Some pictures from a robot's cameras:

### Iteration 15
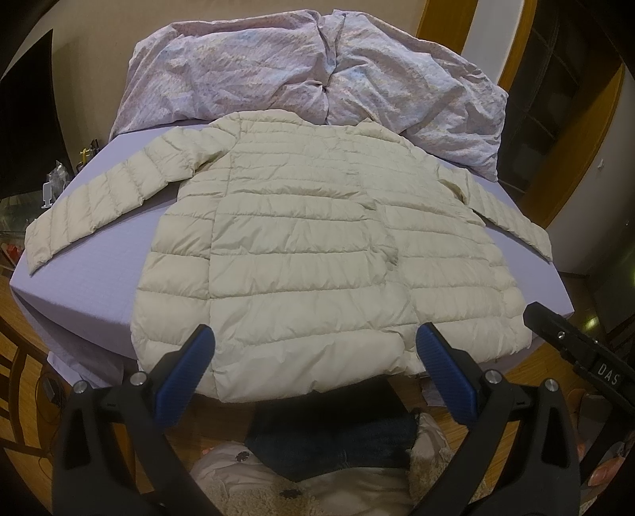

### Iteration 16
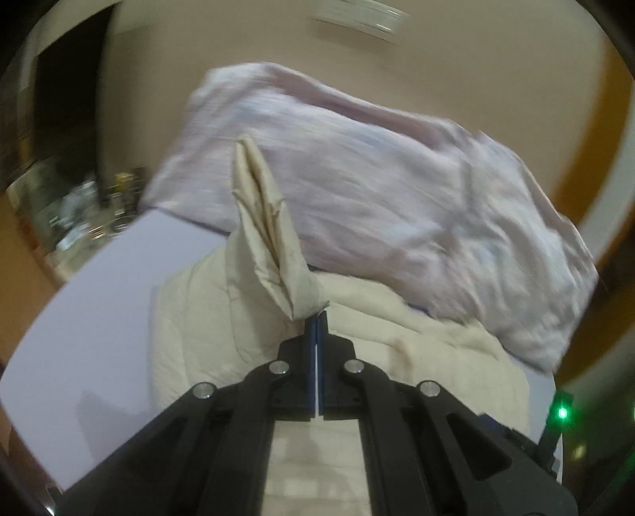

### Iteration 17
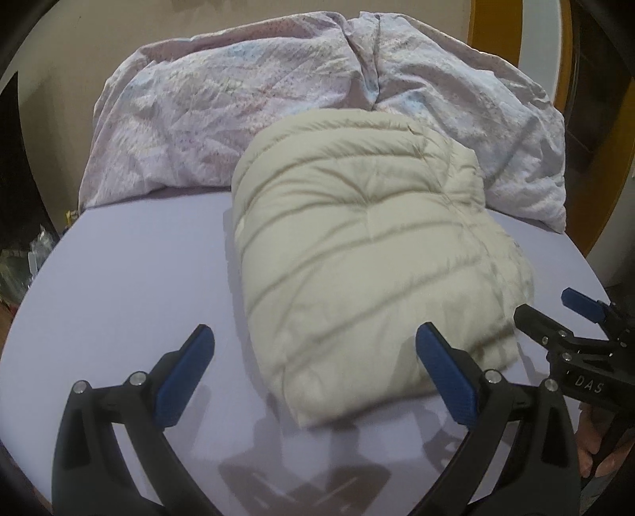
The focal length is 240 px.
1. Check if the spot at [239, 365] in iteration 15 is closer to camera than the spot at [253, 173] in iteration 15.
yes
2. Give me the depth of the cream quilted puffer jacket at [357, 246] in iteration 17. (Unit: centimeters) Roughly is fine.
15 centimetres
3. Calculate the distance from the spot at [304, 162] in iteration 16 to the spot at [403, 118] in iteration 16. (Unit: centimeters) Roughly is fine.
19 centimetres
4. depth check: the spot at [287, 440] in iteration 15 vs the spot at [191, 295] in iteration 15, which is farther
the spot at [287, 440] in iteration 15
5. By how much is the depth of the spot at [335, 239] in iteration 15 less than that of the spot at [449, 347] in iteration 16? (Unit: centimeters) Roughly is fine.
6 centimetres
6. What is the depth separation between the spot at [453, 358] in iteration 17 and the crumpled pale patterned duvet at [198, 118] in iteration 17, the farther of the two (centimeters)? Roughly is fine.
22 centimetres
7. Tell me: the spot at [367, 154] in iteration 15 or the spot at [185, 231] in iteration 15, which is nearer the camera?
the spot at [185, 231] in iteration 15
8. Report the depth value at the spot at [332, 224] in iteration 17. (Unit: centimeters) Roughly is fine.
17 centimetres
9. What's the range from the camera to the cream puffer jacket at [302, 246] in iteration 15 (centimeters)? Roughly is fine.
26 centimetres
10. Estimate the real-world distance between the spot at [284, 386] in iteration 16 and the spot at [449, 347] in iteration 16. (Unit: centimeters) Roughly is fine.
35 centimetres
